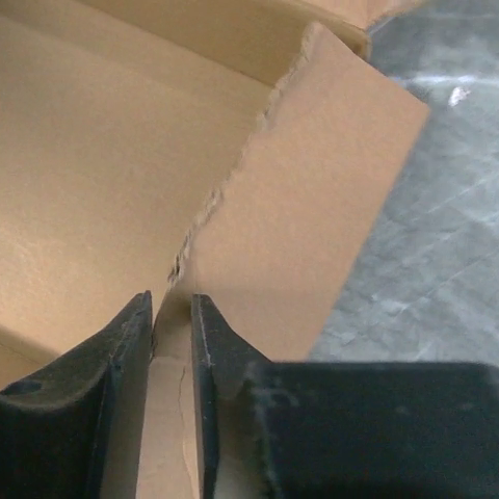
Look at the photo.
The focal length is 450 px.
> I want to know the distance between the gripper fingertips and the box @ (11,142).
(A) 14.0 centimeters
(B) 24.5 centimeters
(A) 14.0 centimeters
